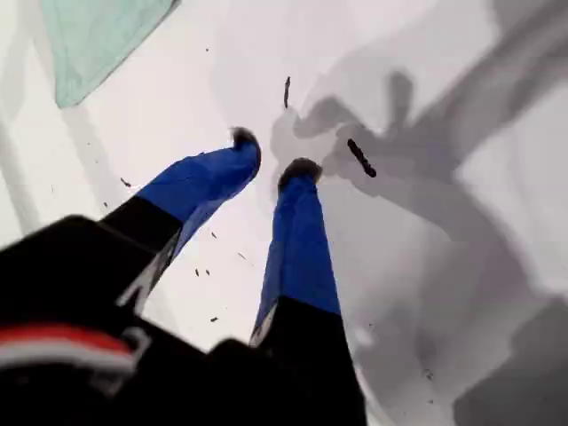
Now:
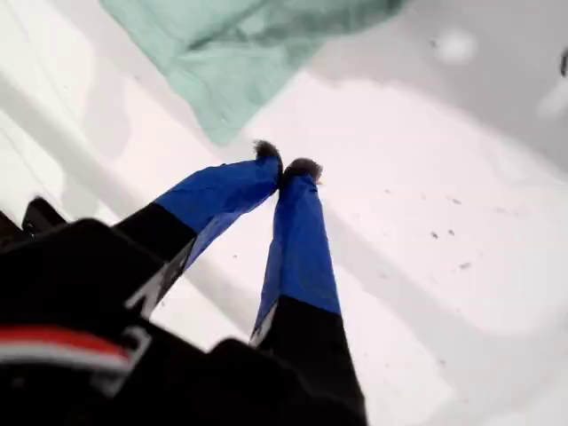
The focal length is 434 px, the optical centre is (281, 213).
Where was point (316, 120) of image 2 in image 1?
[137, 144]
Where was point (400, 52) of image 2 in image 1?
[198, 101]
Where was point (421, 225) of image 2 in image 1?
[195, 282]
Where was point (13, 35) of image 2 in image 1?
out of view
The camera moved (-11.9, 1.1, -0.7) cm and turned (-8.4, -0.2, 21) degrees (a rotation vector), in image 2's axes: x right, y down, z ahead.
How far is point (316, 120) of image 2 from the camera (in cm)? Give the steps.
Same point in image 1: (137, 144)
Lens distortion: small
With the camera's turn undone = (137, 144) rotated by (8.4, 0.2, -21) degrees = (108, 137)
Shift in x = 108 - 316 = -208 px
Pixels from centre = 108 - 281 = -173 px
Depth = (focal length * move right - pixels from centre * move ahead) / shift = (434 * (-11.9) - (-173) * (-0.7)) / (-208) = (-5164.6 - 121.1) / (-208) = -5285.7 / (-208) = 25.4 cm
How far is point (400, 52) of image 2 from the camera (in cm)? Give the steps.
Same point in image 1: (198, 101)
Lens distortion: small
With the camera's turn undone = (198, 101) rotated by (8.4, 0.2, -21) degrees = (148, 71)
Shift in x = 148 - 400 = -252 px
Pixels from centre = 148 - 281 = -133 px
Depth = (focal length * move right - pixels from centre * move ahead) / shift = (434 * (-11.9) - (-133) * (-0.7)) / (-252) = (-5164.6 - 93.1) / (-252) = -5257.7 / (-252) = 20.9 cm
